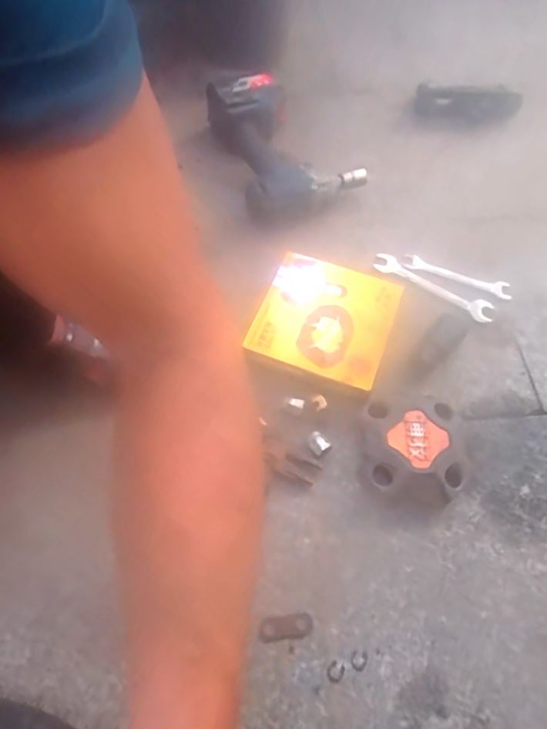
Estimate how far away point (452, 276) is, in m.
0.656
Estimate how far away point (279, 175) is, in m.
0.700
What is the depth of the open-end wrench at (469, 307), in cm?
64.8
